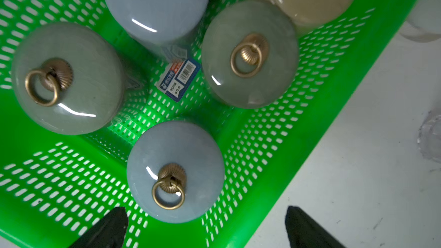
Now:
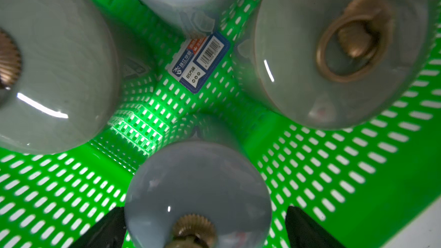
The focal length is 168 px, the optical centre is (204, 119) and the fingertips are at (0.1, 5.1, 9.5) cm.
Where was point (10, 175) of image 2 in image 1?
[40, 164]
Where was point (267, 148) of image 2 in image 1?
[233, 139]
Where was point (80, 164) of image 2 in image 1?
[89, 161]
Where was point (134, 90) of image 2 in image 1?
[131, 99]
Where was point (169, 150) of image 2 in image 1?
[157, 128]
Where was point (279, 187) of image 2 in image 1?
[235, 167]
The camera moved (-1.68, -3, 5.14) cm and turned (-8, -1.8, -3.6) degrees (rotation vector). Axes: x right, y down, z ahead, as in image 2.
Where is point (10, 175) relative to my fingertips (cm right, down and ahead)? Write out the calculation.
In image 1: (40, 164)
Lens distortion: small
Without the rotation = (40, 164) rotated by (8, 1.8, 3.6) degrees = (52, 129)
Parallax in y = 129 - 175 = -46 px
Pixels from centre = 129 - 119 = 10 px
Depth = (focal length * move down - pixels from centre * move ahead) / parallax = (168 * (-3) - 10 * 5.14) / (-46) = (-504 - 51.4) / (-46) = -555.4 / (-46) = 12.1 cm
Right of the camera: about -14.0 cm
Down from the camera: about 3.7 cm
From the fingertips = (right, down, depth) - fingertips = (-14.0, 3.7, 12.1) - (0.1, 5.1, 9.5) = (-14.1, -1.4, 2.6) cm
Is that point where the fingertips would close? no
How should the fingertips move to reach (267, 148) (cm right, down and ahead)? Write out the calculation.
In image 1: (233, 139)
Lens distortion: small
Without the rotation = (233, 139) rotated by (8, 1.8, 3.6) degrees = (238, 117)
Parallax in y = 117 - 148 = -31 px
Pixels from centre = 117 - 119 = -2 px
Depth = (focal length * move down - pixels from centre * move ahead) / parallax = (168 * (-3) - (-2) * 5.14) / (-31) = (-504 - (-10.28)) / (-31) = -493.72 / (-31) = 15.9 cm
Right of the camera: about 5.9 cm
Down from the camera: about 2.6 cm
From the fingertips = (right, down, depth) - fingertips = (5.9, 2.6, 15.9) - (0.1, 5.1, 9.5) = (5.8, -2.5, 6.4) cm
Is that point where the fingertips would close? no
